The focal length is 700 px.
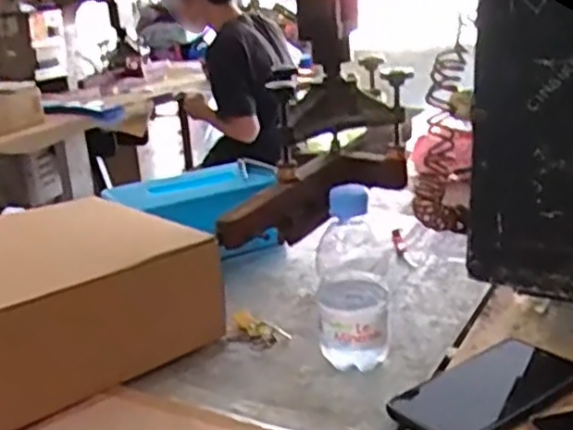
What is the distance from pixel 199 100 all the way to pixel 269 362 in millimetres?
1606

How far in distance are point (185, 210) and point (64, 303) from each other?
289 millimetres

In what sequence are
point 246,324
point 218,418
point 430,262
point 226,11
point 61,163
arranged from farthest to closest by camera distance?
point 61,163 > point 226,11 > point 430,262 > point 246,324 > point 218,418

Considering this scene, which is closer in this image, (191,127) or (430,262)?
(430,262)

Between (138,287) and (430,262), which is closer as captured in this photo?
(138,287)

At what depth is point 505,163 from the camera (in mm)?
469

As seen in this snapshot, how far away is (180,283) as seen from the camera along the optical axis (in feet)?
2.10

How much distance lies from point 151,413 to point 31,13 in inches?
74.63

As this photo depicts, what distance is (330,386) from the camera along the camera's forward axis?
593 millimetres

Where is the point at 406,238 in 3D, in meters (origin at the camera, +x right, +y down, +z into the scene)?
(0.155, 0.031, 0.908)

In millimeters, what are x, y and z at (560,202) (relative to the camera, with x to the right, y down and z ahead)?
(177, -8, 458)

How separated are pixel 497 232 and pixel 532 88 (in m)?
0.10

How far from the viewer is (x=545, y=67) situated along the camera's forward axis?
17.06 inches

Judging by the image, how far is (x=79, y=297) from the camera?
0.57 meters

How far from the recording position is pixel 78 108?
220.6cm

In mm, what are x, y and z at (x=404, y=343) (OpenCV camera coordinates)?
(110, 121, 660)

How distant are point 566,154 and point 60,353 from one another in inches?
16.93

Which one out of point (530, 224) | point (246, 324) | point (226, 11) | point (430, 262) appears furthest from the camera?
point (226, 11)

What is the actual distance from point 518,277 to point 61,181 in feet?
6.91

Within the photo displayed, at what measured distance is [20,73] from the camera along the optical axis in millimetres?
2376

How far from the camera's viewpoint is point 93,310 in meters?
0.59

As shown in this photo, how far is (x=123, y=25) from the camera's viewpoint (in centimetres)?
218.3

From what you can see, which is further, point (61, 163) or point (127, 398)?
point (61, 163)
